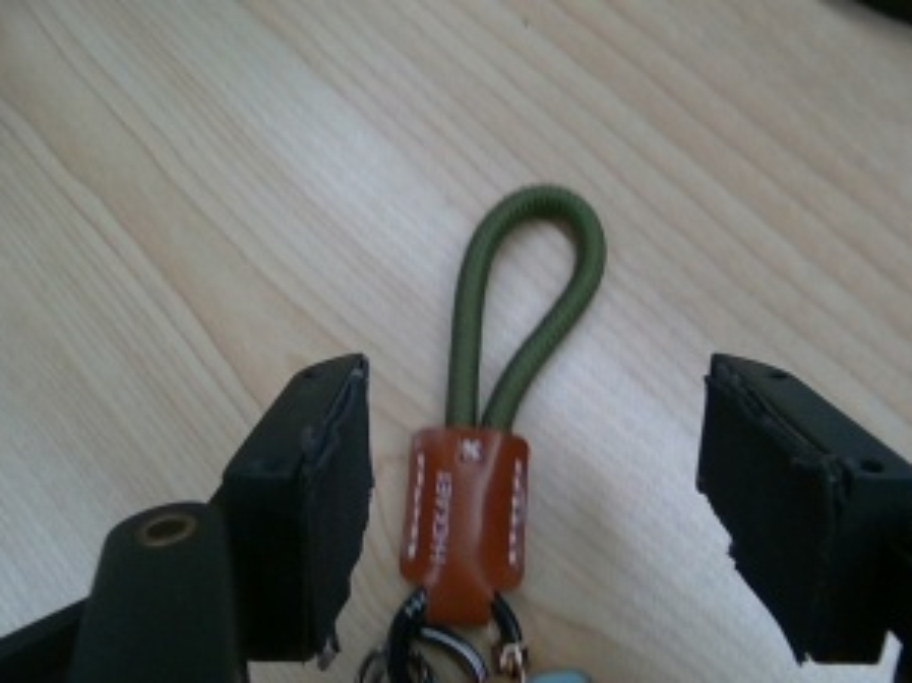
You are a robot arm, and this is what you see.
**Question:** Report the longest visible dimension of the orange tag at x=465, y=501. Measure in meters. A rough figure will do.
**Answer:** 0.04

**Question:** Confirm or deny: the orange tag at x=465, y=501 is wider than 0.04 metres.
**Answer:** no

